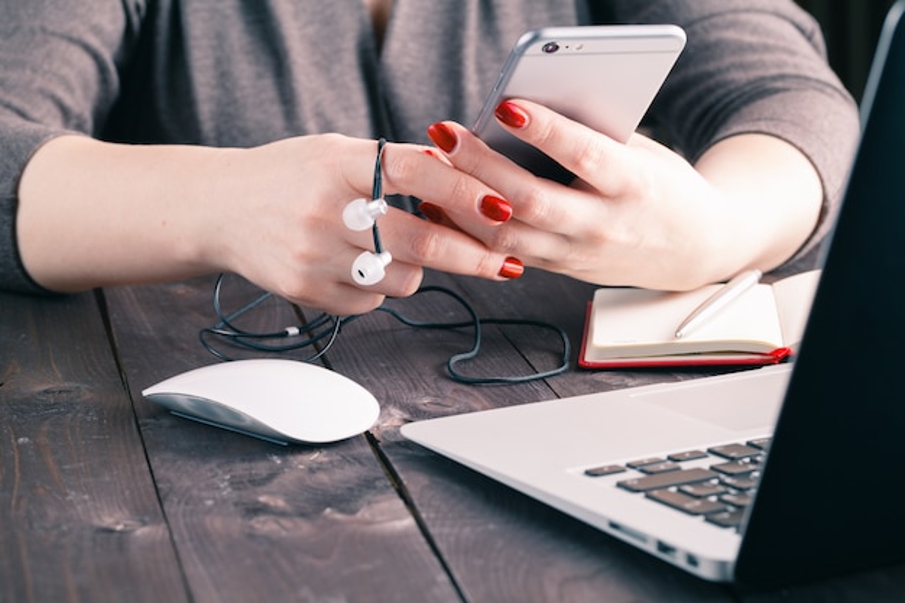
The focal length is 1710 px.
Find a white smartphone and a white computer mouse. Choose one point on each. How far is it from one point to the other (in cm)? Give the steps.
White smartphone: pixel (581, 83), depth: about 84.4 cm
White computer mouse: pixel (272, 399), depth: about 81.3 cm
Difference in the image plane: about 21.5 cm
Depth difference = 84.4 - 81.3 = 3.1 cm
Straight-line distance = sqrt(difference in the image plane^2 + depth difference^2) = sqrt(21.5^2 + 3.1^2) = 21.7 cm
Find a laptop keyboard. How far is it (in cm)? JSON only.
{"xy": [697, 479], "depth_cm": 72.0}
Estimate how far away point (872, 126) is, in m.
0.61
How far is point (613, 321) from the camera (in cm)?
93.5
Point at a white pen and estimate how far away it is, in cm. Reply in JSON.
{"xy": [719, 301], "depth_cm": 94.2}
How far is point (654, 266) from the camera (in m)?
0.95
